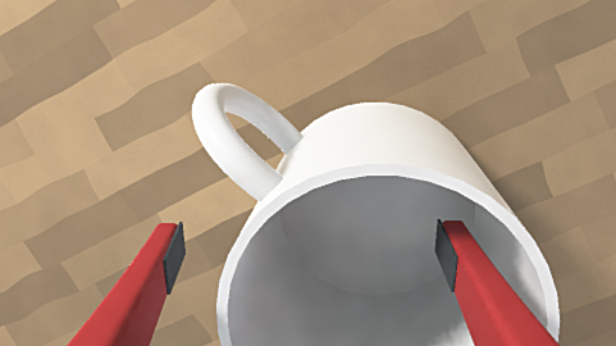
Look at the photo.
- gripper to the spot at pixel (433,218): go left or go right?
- Right
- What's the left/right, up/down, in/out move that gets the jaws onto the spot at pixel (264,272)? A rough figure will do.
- 1 inch to the left, 1 inch down, 1 inch forward
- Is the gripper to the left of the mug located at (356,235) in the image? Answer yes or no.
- Yes
